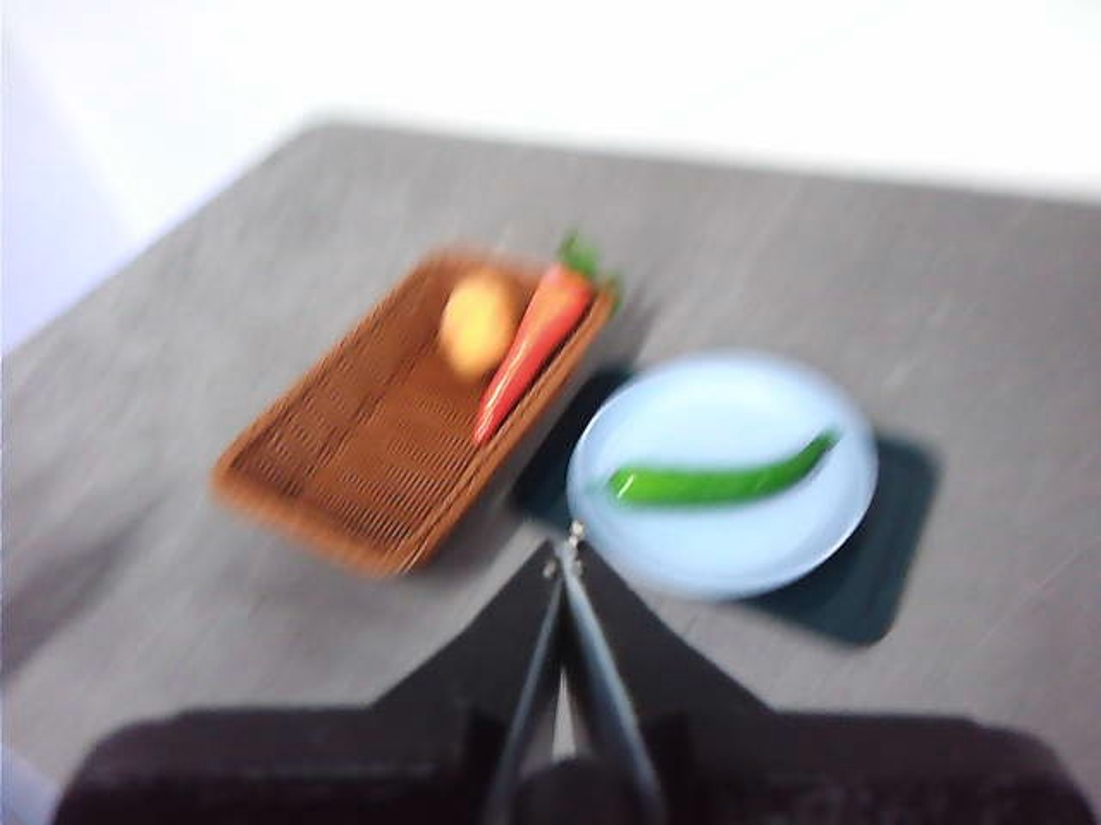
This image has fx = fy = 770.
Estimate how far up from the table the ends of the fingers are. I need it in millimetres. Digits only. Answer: 340
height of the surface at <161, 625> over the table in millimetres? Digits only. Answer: 0
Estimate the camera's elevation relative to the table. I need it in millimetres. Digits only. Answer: 450
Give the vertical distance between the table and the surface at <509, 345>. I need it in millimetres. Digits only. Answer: 50
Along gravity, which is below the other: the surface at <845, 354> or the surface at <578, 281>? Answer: surface at <845, 354>
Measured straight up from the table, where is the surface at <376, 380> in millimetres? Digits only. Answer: 30
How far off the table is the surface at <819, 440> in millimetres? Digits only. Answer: 19
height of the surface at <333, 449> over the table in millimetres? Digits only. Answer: 16
